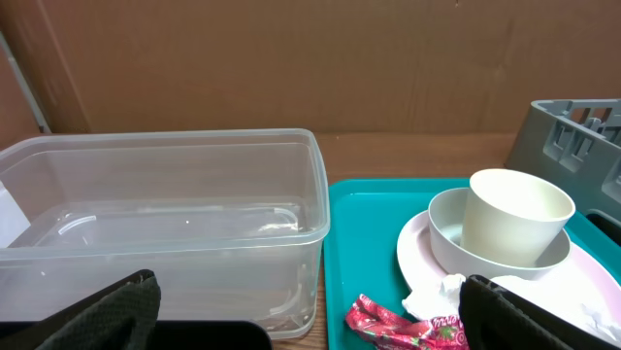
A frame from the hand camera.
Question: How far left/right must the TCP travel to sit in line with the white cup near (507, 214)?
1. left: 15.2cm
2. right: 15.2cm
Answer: 2.

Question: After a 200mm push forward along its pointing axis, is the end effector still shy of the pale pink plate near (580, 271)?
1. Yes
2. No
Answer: 2.

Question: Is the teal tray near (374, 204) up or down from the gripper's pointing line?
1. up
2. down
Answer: 2.

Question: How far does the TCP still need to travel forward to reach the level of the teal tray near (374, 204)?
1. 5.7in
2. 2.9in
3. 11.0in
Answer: 3.

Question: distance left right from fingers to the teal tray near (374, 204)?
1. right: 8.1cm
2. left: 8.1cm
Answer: 1.

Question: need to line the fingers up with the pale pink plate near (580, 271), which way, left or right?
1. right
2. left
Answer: 1.

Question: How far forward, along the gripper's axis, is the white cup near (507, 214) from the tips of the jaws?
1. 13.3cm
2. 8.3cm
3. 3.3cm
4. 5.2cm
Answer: 1.

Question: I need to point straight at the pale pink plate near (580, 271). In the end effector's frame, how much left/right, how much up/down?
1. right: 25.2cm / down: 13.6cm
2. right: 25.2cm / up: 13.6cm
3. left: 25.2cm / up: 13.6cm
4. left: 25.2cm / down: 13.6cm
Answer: 1.

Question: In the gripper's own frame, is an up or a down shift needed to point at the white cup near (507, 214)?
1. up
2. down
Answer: 2.

